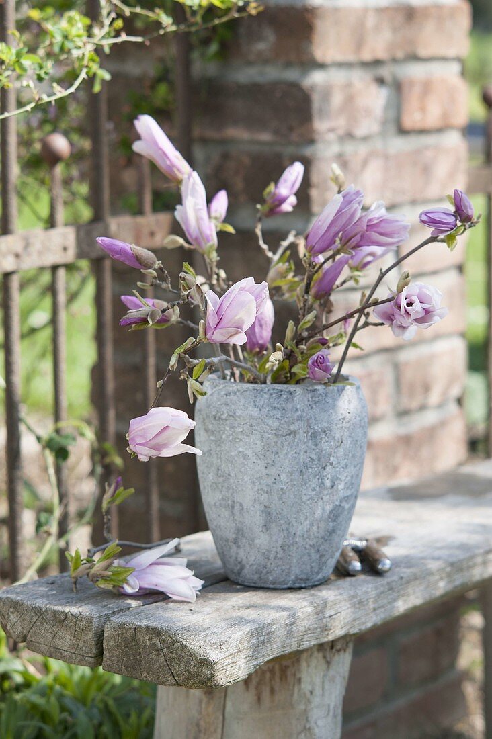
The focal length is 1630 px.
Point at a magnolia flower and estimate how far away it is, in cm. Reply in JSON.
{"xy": [160, 574], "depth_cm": 180.2}
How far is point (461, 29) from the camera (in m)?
2.525
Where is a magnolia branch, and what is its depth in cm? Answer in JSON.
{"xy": [372, 294], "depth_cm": 177.9}
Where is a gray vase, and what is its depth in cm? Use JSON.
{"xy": [280, 477], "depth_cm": 179.5}
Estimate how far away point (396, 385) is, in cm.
247.3
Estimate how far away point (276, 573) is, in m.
1.841
